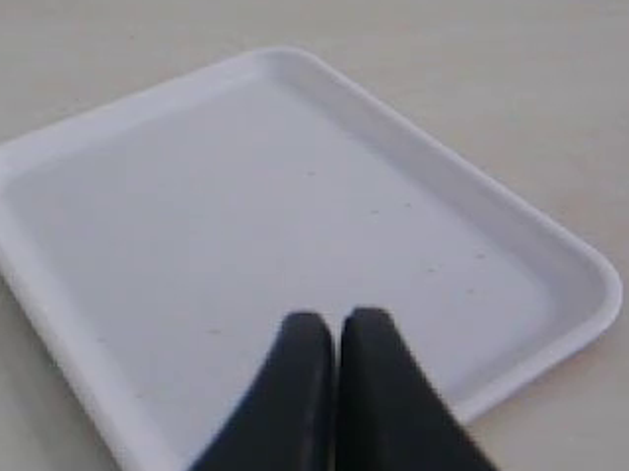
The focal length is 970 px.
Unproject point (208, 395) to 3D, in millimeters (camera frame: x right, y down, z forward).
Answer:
(-38, 57, 362)

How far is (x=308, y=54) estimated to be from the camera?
0.521 m

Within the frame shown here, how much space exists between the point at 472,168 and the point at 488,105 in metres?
0.074

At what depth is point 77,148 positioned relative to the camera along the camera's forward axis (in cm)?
48.3

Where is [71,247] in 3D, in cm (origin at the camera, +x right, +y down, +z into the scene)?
(-10.4, 0.5, 42.7)

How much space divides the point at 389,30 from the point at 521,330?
0.807 feet

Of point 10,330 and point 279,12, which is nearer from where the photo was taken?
point 10,330

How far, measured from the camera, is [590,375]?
358 mm

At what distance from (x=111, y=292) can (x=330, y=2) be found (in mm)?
269

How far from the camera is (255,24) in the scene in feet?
1.893

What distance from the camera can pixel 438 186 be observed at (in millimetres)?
440

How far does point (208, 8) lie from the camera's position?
0.597 metres

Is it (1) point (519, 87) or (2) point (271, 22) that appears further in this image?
(2) point (271, 22)

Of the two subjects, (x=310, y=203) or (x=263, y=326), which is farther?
(x=310, y=203)

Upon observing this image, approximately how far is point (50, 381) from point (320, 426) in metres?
0.302

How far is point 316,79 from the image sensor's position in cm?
50.9

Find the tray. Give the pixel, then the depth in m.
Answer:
[290,243], 0.420 m

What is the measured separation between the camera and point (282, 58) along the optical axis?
0.526 meters
